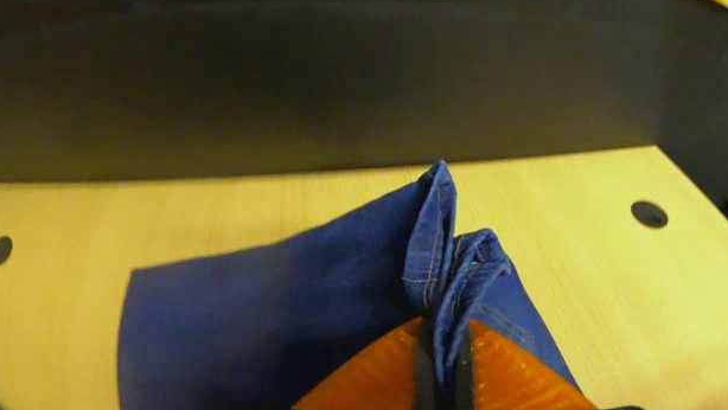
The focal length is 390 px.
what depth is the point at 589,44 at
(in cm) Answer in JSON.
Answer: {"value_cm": 26.6}
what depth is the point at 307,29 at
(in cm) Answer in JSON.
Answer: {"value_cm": 24.3}
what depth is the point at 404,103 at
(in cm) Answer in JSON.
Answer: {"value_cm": 33.0}
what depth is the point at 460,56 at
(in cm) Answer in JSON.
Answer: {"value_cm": 27.9}
